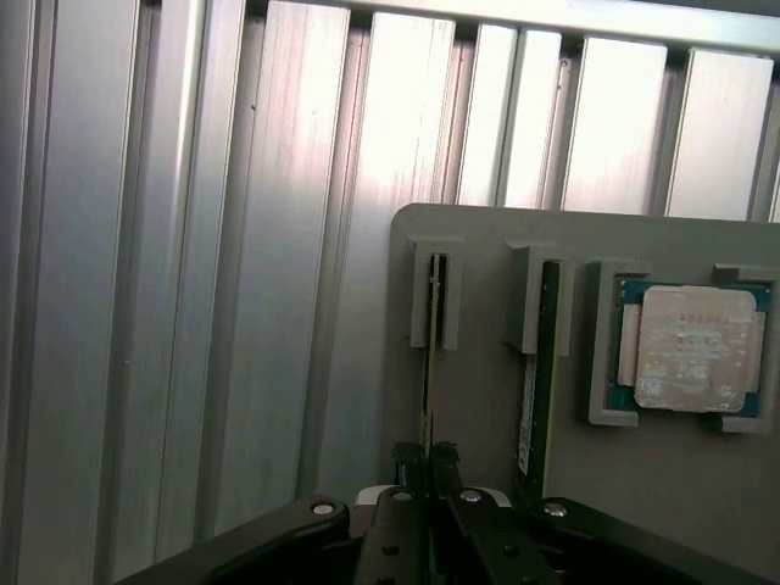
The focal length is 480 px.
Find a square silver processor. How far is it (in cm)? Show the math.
Position in the image: (689, 346)
Edge pixels: (689, 411), (703, 286)
Size in pixels = sqrt((703 - 689)^2 + (411 - 286)^2) = 126 px
True size: about 4.4 cm
Distance = focal length * true size / size in pixels = 480 * 4.4 / 126 = 16.8 cm
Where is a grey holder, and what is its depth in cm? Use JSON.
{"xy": [477, 402], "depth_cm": 17.9}
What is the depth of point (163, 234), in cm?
18.5
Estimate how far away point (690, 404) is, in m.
0.165
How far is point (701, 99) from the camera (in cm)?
17.8
